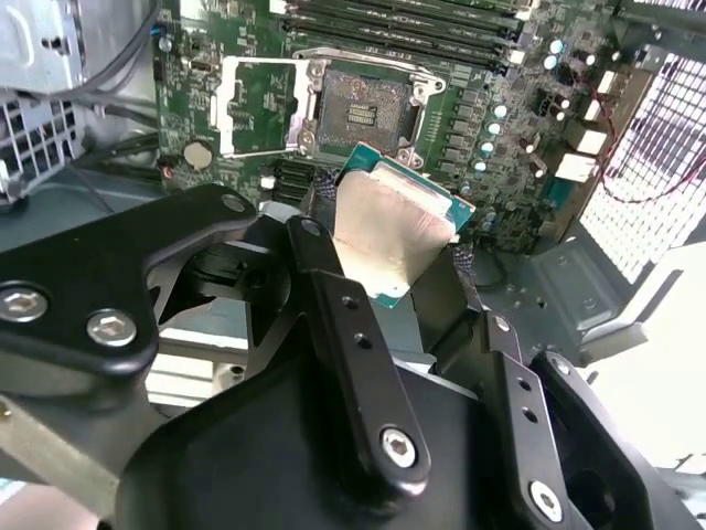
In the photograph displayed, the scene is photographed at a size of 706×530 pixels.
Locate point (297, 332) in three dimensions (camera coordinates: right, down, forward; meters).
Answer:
(-0.011, 0.014, 0.089)

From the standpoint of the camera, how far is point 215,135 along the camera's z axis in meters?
0.317

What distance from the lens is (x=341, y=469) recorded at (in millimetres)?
61

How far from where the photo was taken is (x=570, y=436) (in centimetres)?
9.8

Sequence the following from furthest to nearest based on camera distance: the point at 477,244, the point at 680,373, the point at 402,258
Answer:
the point at 477,244, the point at 680,373, the point at 402,258

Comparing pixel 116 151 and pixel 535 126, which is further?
pixel 116 151

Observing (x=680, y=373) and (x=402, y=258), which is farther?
(x=680, y=373)

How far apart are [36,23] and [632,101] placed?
32.9cm

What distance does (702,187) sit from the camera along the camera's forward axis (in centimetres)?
21.4

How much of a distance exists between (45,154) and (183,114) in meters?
0.094

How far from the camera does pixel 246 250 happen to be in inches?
3.94

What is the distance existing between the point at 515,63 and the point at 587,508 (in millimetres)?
255

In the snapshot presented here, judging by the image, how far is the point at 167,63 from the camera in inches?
11.39

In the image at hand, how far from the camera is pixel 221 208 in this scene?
0.099 meters

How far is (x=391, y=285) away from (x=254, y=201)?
213 millimetres

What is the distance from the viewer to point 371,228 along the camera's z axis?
0.483 ft

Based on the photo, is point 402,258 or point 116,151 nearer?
point 402,258

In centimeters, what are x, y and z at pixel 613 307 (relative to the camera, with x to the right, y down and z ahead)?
(14.7, 2.5, 24.3)

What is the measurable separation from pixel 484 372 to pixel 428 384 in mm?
19

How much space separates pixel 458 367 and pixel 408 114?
0.230m

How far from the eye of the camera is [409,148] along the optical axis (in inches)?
12.30

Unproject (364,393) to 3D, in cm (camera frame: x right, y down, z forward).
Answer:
(0.2, 2.0, 6.7)

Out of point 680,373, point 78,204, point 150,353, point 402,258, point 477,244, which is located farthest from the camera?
point 477,244
